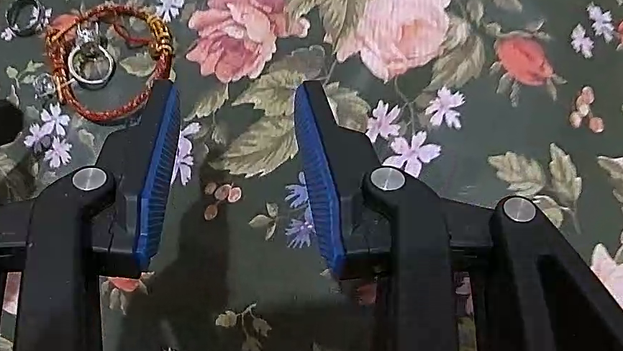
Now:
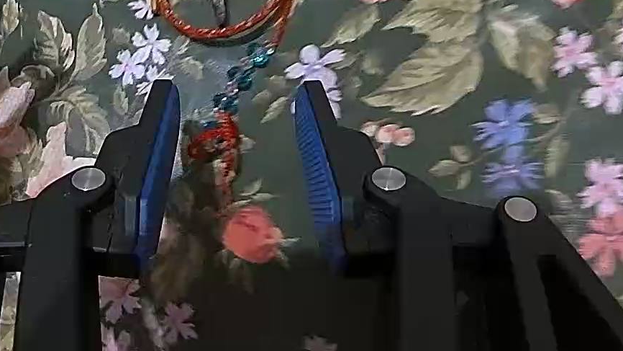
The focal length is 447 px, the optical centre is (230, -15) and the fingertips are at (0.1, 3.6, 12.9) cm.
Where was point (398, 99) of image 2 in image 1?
[235, 164]
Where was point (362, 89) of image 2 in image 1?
[209, 155]
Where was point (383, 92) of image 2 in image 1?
[224, 158]
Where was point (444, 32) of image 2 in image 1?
[277, 108]
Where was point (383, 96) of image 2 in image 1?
[224, 161]
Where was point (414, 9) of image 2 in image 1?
[257, 87]
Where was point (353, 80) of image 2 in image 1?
[203, 148]
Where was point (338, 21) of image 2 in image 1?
[198, 99]
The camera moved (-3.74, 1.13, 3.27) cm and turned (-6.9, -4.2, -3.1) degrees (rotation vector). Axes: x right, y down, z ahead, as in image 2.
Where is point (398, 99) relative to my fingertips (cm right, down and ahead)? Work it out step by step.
Match in image 1: (235, 164)
Lens distortion: too large to triangulate
Depth ≈ 11.5 cm
Right of the camera ≈ 4.7 cm
Down from the camera ≈ 3.2 cm
Offset = (right, down, depth) − fingertips = (4.7, 3.2, 11.5) − (0.1, 3.6, 12.9) = (4.6, -0.4, -1.4) cm
Between the fingers? maybe
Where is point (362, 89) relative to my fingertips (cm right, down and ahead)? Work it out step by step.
Match in image 1: (209, 155)
Lens distortion: too large to triangulate
Depth ≈ 12.4 cm
Right of the camera ≈ 3.9 cm
Down from the camera ≈ 3.0 cm
Offset = (right, down, depth) − fingertips = (3.9, 3.0, 12.4) − (0.1, 3.6, 12.9) = (3.8, -0.6, -0.5) cm
Between the fingers? maybe
